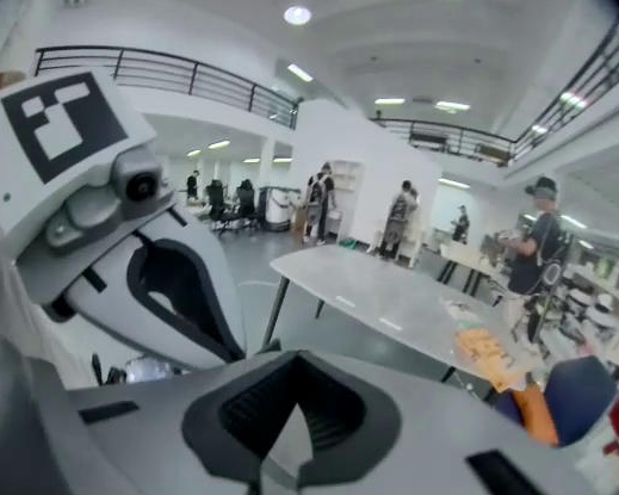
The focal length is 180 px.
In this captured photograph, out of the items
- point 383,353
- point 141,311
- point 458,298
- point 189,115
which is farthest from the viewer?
point 189,115

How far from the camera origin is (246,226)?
4003 mm

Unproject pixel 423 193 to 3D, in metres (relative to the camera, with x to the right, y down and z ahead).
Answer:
(2.268, -1.085, 3.219)

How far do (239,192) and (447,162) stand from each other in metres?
4.965

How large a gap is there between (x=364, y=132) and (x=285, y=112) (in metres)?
2.276

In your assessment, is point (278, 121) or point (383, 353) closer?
point (383, 353)

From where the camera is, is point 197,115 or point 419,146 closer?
point 197,115

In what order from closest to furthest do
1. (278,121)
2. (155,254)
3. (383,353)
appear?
(155,254)
(383,353)
(278,121)

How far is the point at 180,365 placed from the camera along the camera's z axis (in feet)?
0.215

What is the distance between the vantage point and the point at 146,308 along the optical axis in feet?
0.208

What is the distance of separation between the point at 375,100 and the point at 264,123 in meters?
3.650

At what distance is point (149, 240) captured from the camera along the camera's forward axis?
0.081 metres

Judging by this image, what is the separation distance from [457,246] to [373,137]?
2.873 m

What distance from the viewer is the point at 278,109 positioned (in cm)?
406.4

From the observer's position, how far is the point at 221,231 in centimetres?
347.2

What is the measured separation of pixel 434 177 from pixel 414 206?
728 mm

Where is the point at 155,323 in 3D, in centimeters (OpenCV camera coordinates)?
(-7.3, 3.5, 6.4)

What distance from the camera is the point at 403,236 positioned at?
11.404 ft

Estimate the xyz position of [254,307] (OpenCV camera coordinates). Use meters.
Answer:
(-0.548, 0.595, 1.690)

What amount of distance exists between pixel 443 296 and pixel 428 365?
0.916 meters

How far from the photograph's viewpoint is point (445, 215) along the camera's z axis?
4.502m

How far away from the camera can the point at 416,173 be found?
3.192m
